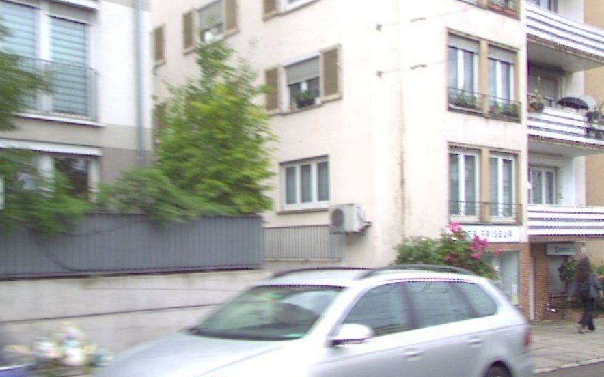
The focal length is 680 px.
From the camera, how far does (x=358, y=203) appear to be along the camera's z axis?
56.9 feet

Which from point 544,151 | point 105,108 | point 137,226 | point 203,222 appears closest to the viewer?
point 137,226

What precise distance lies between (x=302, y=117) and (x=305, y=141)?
2.09 ft

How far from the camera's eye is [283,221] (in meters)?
19.8

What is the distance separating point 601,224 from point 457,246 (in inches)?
381

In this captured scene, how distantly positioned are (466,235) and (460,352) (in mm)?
10089

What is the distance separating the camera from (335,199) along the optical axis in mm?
18491

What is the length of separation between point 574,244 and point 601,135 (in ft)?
11.0

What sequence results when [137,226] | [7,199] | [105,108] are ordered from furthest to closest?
[105,108], [137,226], [7,199]

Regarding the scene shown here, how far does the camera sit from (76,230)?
900cm

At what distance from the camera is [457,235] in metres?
15.5

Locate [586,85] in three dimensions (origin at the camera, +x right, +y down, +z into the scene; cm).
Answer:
(938, -324, 2528)

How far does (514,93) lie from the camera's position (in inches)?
797

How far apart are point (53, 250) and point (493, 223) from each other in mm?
13131

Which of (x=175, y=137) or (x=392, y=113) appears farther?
(x=392, y=113)

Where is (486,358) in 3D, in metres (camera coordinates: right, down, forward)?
(1.55, 1.40, 6.02)

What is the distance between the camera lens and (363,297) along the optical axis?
5.74 m

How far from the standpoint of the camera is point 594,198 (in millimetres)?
28083

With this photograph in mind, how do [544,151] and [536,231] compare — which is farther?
[544,151]

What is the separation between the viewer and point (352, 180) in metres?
18.1

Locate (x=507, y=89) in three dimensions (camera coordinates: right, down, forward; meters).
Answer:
(5.64, -2.61, 20.72)

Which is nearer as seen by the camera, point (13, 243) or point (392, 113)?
point (13, 243)

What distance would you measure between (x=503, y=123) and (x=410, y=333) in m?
15.0
